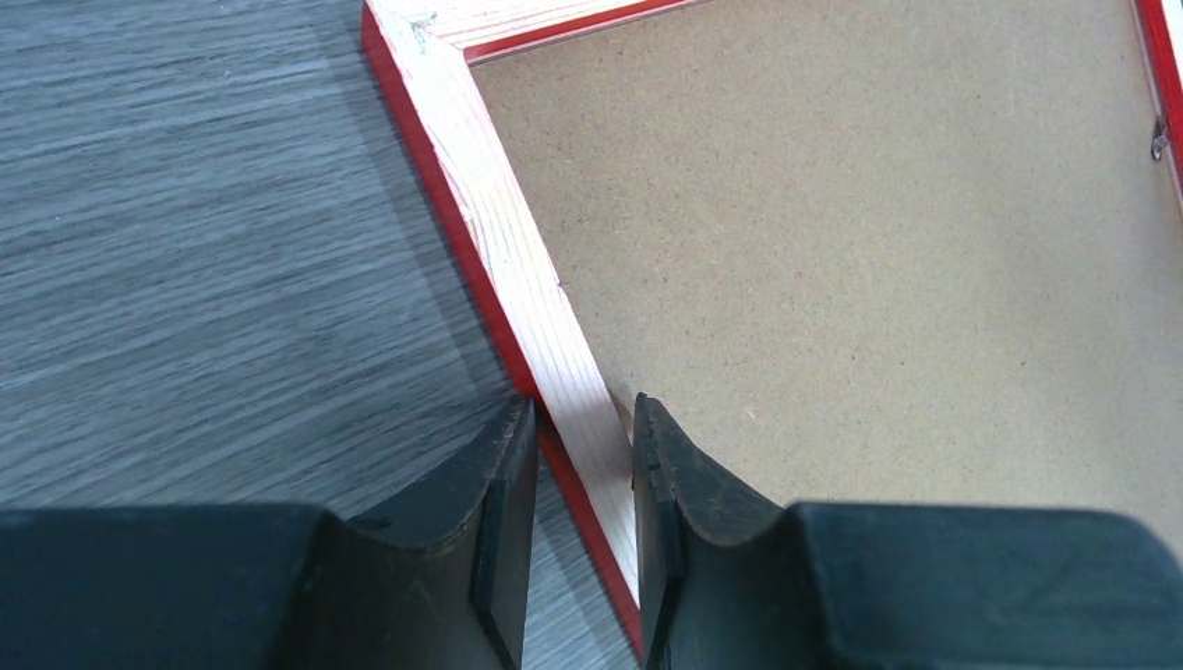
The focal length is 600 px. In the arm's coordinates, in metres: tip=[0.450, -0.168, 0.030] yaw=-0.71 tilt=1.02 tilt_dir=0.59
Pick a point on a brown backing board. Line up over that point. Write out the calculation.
Brown backing board: pixel (848, 189)
Going straight down, the gripper lands at: (581, 411)
Offset right in the picture: about 0.088 m
Offset up in the picture: about 0.068 m
Picture right, in the arm's axes = (cos(yaw), sin(yaw)) = (cos(-0.71), sin(-0.71)) = (0.758, -0.652)
Picture up, in the arm's axes = (-sin(yaw), cos(yaw)) = (0.652, 0.758)
Move = offset right * picture right + offset up * picture up = 0.088 * (0.758, -0.652) + 0.068 * (0.652, 0.758) = (0.111, -0.006) m
New position = tip + move = (0.450, -0.168) + (0.111, -0.006) = (0.561, -0.174) m
Distance to move = sqrt(0.111^2 + (-0.006)^2) = 0.111 m
Lined up already (within 0.02 m)? 0.111 >= 0.02, so no
